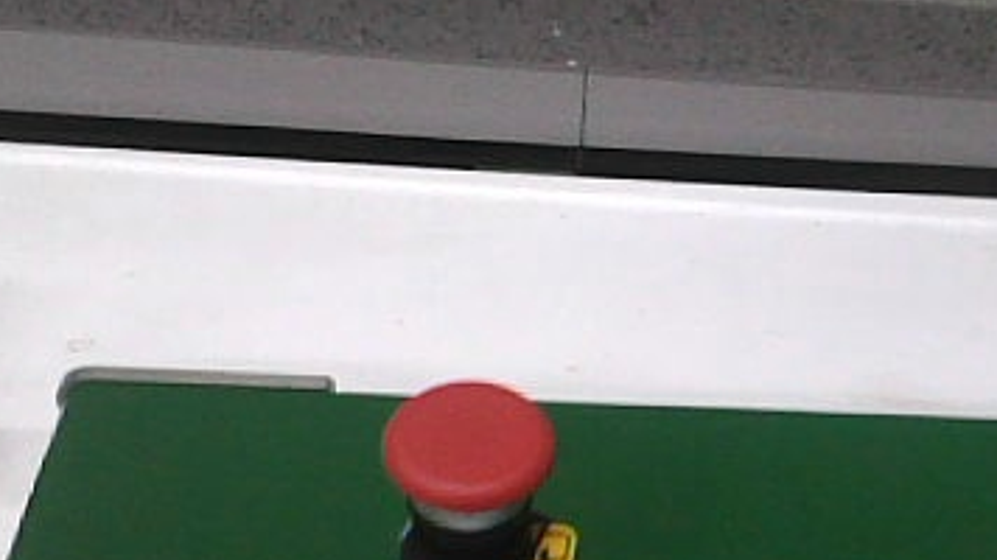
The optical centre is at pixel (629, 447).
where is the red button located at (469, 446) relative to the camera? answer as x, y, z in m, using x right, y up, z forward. (-0.037, 0.000, 0.314)
